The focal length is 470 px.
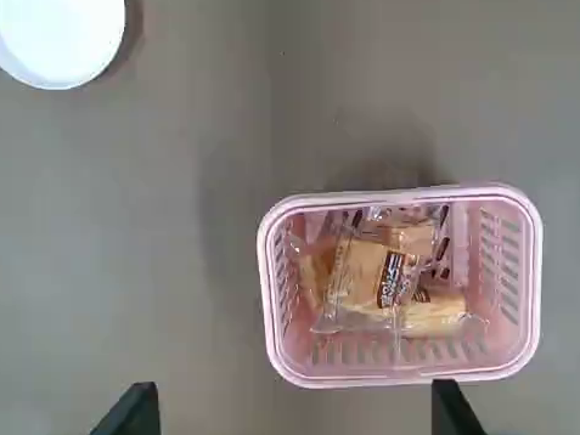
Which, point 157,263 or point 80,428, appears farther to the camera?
point 80,428

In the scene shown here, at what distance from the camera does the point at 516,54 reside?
0.541 metres

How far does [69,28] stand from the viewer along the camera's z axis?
1.939 feet

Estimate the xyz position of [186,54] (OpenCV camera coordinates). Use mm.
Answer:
(-125, -200, 584)

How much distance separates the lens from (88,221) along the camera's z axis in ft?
2.094

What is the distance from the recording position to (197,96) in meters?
0.592

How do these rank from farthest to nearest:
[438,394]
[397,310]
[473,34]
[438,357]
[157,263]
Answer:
[157,263] > [473,34] > [397,310] > [438,357] > [438,394]

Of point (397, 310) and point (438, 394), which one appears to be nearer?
point (438, 394)

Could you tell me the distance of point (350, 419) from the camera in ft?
2.143

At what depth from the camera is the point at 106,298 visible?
0.656 meters

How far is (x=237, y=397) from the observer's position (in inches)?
26.17

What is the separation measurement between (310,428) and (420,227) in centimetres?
33.8

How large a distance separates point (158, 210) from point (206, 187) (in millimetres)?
71

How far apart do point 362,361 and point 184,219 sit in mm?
297

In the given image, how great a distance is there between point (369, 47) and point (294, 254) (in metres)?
0.263

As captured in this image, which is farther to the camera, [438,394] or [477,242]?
[477,242]

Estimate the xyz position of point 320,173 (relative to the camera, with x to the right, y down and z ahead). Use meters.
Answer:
(0.039, -0.056, 0.594)

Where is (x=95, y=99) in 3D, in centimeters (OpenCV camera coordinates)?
(-24.3, -14.9, 60.7)

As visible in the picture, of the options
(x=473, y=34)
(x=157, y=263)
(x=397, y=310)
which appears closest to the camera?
(x=397, y=310)

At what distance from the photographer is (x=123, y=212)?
0.631m

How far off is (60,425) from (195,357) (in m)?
0.232

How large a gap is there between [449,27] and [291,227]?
30.7 centimetres

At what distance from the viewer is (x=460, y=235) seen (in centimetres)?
57.2
